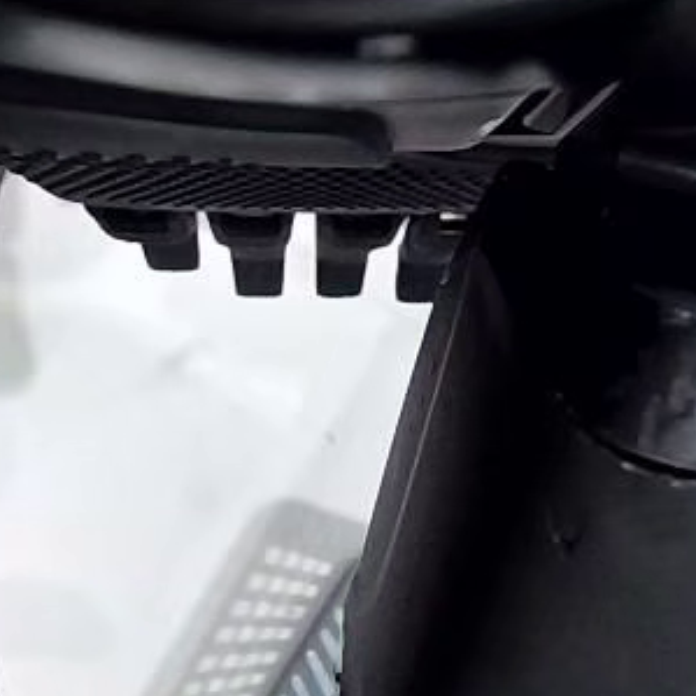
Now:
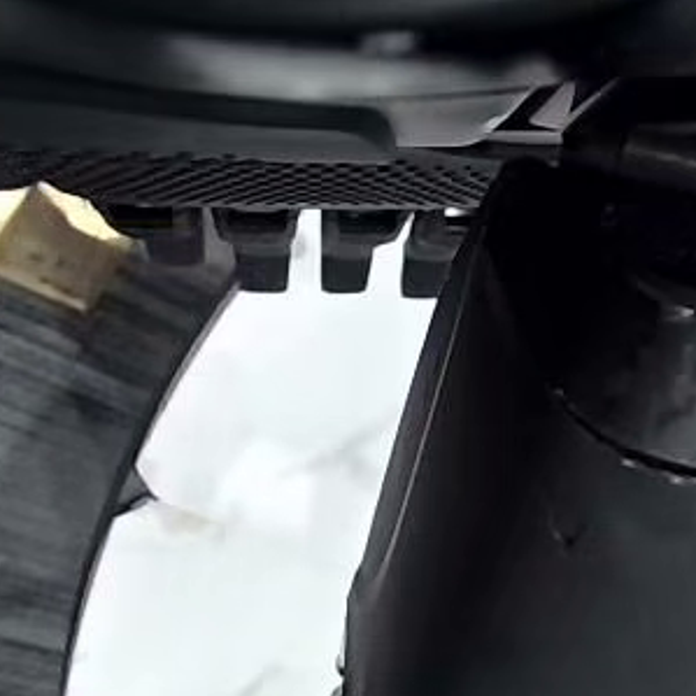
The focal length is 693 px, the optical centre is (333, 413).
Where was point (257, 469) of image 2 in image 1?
hidden
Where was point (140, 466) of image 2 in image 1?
hidden
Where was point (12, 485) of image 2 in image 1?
out of view
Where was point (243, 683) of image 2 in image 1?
[175, 333]
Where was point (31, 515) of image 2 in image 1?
out of view
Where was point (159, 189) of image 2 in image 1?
on the gripper
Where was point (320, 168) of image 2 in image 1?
on the gripper
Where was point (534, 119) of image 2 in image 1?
on the gripper
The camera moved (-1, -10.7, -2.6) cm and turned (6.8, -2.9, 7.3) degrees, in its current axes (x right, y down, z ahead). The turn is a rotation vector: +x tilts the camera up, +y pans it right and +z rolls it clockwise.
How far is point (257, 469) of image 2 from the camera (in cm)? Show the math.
Same point in image 1: hidden, so can't triangulate
Depth ~ 27.7 cm
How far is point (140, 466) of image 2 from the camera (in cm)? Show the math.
Same point in image 1: hidden, so can't triangulate
Depth ~ 25.8 cm
